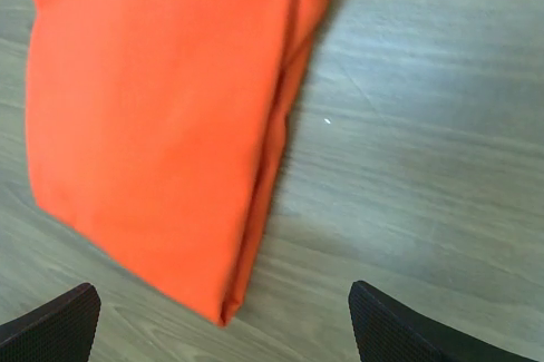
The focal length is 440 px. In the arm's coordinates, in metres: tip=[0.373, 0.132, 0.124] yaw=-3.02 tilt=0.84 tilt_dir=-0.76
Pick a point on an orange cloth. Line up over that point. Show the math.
Orange cloth: at (166, 68)
Spot straight below the gripper: (342, 229)
Gap right in the image ≈ -0.092 m
Gap up in the image ≈ 0.084 m
Image right, in the arm's axes = (cos(yaw), sin(yaw)) = (cos(-3.02), sin(-3.02)) = (-0.993, -0.121)
Image up, in the arm's axes = (-sin(yaw), cos(yaw)) = (0.121, -0.993)
Move = gap right × image right + gap up × image up = -0.092 × (-0.993, -0.121) + 0.084 × (0.121, -0.993) = (0.102, -0.072) m
Target = tip + move = (0.373, 0.132) + (0.102, -0.072) = (0.475, 0.060) m
Distance to move = √(0.102² + (-0.072)²) = 0.125 m
Lined up before moving (within 0.02 m)? 0.125 ≥ 0.02, so no
